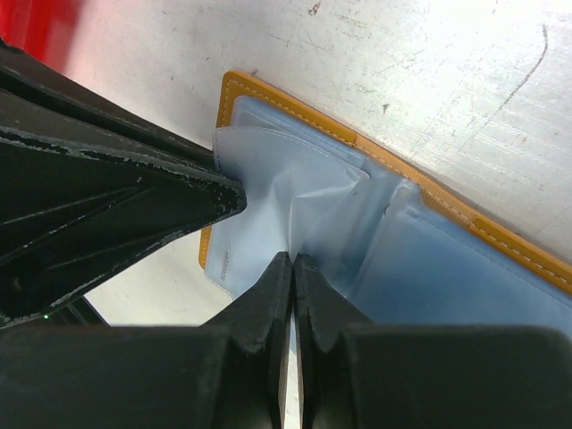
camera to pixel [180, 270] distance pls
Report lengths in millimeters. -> 230
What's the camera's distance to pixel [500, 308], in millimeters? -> 99
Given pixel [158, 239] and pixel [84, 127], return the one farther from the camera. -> pixel [158, 239]
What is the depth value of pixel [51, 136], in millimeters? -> 94
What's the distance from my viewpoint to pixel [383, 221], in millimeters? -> 115
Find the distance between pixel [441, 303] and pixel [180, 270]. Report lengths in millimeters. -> 161
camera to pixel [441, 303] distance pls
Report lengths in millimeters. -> 109
